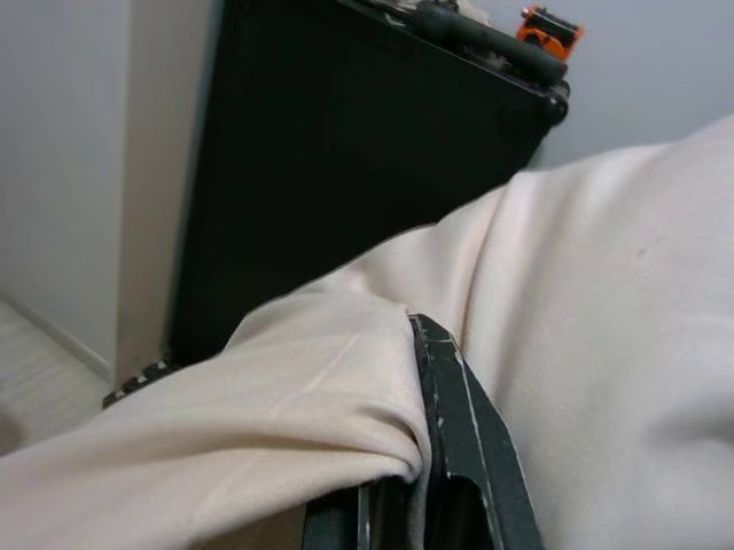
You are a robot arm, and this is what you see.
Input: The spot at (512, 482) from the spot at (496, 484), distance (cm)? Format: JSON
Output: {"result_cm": 0.3}
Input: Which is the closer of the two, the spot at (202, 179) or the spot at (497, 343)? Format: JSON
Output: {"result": "spot at (497, 343)"}
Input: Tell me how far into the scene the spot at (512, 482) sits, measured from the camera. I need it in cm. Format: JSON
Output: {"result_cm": 6.4}
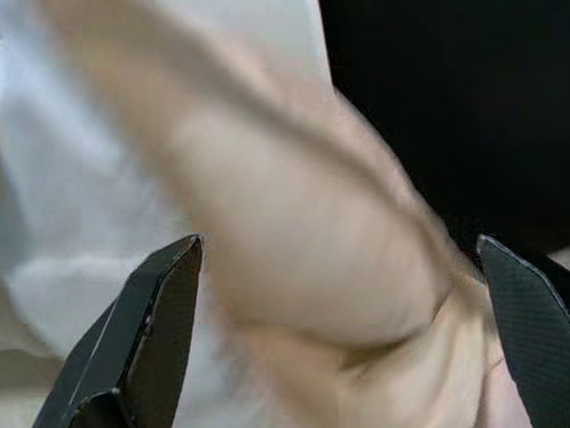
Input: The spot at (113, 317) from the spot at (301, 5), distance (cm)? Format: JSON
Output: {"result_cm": 39.6}
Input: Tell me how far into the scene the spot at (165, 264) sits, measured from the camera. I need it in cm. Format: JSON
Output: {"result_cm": 9.4}
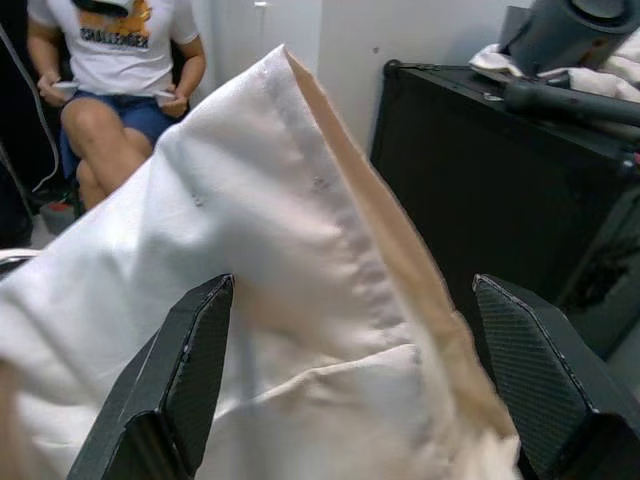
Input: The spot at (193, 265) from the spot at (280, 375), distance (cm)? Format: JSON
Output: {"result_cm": 3.9}
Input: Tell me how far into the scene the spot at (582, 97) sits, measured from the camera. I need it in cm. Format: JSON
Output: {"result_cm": 47.4}
